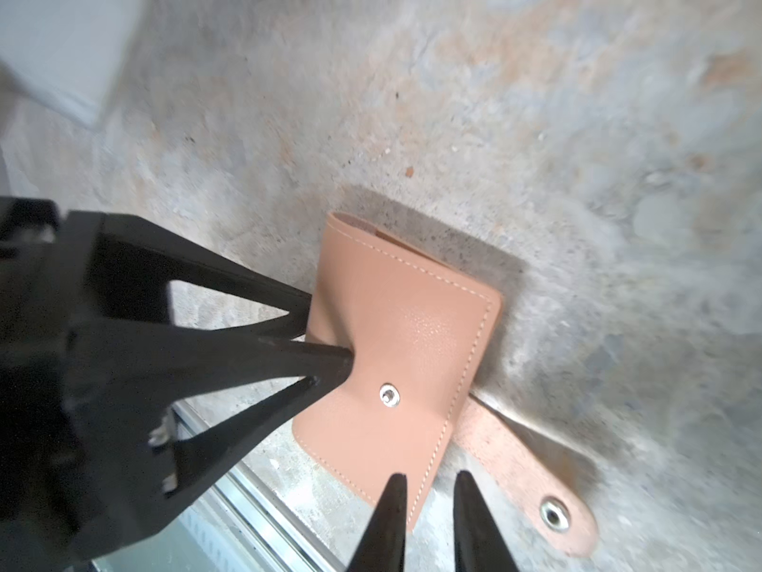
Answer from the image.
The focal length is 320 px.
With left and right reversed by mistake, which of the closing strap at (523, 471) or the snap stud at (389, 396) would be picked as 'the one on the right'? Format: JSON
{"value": "the snap stud"}
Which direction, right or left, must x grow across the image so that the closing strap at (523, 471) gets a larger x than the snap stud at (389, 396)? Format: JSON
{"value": "right"}
